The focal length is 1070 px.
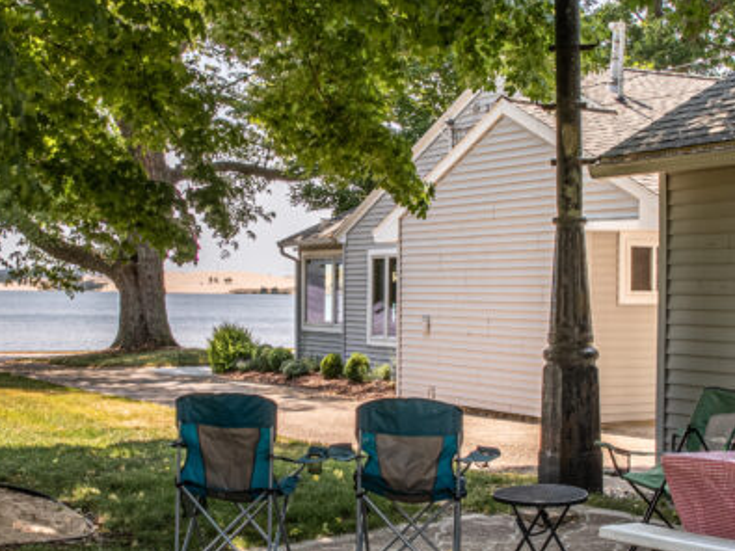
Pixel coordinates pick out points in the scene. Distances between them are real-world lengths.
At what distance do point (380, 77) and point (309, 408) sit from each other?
308 inches

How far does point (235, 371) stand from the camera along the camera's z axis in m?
23.4

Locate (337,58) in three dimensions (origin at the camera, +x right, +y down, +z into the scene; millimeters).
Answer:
(-252, -1782, 8954)

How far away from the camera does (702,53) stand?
88.8 feet

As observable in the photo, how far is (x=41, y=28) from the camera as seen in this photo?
26.2 ft

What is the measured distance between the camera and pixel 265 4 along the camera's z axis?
8.58 meters

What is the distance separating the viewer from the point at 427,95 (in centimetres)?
2944

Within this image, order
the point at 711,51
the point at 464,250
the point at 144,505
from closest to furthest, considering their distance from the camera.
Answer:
the point at 144,505, the point at 464,250, the point at 711,51

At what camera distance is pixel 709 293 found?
9.01 metres

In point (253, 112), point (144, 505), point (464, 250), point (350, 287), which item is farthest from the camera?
point (350, 287)

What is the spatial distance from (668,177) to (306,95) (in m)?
3.18

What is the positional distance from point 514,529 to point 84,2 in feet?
15.1

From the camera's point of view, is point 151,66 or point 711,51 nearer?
point 151,66

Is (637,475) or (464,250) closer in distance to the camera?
(637,475)

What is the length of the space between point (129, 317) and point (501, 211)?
1742cm

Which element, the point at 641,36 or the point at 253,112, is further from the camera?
the point at 641,36

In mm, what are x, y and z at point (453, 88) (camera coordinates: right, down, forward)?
(2186, -4802, 28052)

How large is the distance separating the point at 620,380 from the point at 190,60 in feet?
43.3

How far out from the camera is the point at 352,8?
7.80 m

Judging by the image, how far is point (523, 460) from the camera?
36.2 feet

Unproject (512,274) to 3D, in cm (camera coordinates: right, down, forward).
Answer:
(203, 0, 1518)

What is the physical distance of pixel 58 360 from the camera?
95.5ft

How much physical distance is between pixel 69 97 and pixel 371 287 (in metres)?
12.5
